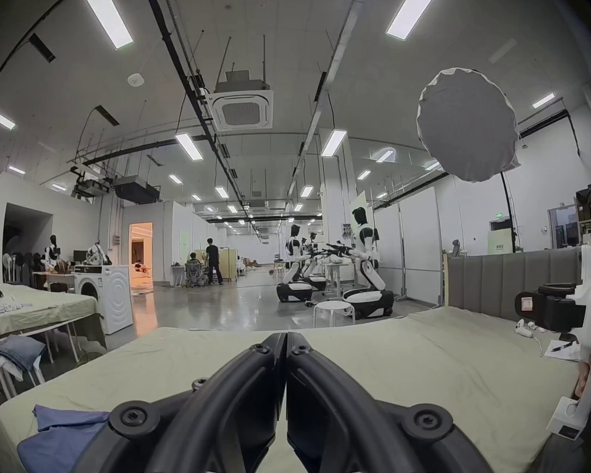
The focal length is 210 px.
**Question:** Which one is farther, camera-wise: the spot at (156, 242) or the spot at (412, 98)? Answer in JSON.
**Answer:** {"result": "spot at (156, 242)"}

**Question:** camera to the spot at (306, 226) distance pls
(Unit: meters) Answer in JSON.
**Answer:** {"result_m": 8.60}

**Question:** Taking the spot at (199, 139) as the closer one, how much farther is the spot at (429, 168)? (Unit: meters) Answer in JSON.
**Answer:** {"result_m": 4.08}

